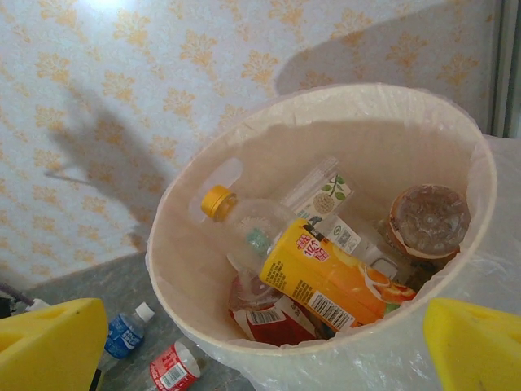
### I'm trying to figure out the layout here. Is the bin at pixel x=395, y=138 on the left or the right of the bottle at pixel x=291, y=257 in the photo?
right

### Take the bottle as the reference point: in the frame, is the bin at pixel x=395, y=138 up or down from it?
up

### Quick check: if the gripper pushes 240 mm straight ahead, do the fingertips go beyond the bottle? True or false?
true

